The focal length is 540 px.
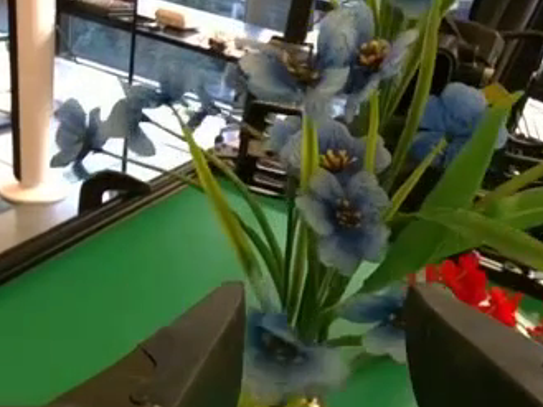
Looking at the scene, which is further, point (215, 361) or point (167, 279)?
point (167, 279)

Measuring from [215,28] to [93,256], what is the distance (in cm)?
200.1

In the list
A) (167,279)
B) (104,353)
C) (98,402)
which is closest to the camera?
(98,402)

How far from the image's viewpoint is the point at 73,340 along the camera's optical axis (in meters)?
0.47

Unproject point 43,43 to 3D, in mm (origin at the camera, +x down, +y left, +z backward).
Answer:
(-663, 945, -2219)

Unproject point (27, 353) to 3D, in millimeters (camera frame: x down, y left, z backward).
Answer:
(126, 205, -441)

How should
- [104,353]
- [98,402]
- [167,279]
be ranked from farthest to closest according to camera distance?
[167,279]
[104,353]
[98,402]

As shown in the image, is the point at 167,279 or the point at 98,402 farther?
the point at 167,279

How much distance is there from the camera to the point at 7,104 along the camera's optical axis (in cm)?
334.5

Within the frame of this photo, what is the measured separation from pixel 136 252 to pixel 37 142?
208.1 centimetres

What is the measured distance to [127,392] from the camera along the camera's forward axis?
6.4 centimetres

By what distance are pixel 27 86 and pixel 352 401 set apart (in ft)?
7.33

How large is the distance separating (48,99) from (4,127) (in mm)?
894

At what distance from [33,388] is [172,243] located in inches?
10.18

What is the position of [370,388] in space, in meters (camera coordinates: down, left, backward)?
(0.171, -0.092, -0.491)

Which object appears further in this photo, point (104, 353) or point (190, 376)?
point (104, 353)

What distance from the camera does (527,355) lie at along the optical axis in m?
0.07

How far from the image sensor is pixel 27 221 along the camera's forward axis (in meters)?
2.30

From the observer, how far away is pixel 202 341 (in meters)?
0.08

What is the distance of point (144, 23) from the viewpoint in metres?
2.25

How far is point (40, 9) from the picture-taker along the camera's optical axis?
7.013 feet

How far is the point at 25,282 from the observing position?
521 mm

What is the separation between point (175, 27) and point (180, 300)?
78.08 inches
